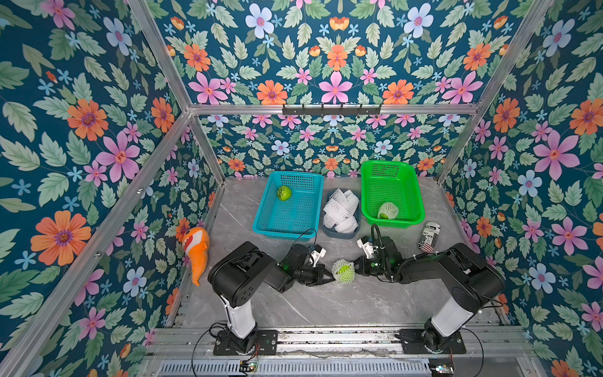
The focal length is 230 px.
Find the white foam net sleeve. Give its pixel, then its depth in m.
(392, 210), 0.999 m
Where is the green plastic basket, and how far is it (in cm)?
(391, 196), 113.7 cm
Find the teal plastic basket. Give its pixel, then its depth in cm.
(299, 216), 106.6 cm
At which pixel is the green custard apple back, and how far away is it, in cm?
(285, 193), 108.7 cm
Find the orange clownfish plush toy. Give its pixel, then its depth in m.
(196, 241), 0.904 m
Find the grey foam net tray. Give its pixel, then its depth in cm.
(357, 214), 105.3 cm
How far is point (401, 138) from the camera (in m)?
1.09
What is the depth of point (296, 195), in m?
1.14
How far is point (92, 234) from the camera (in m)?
0.57
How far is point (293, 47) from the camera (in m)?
0.78
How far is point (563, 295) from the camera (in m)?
0.65
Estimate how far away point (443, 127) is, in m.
1.03
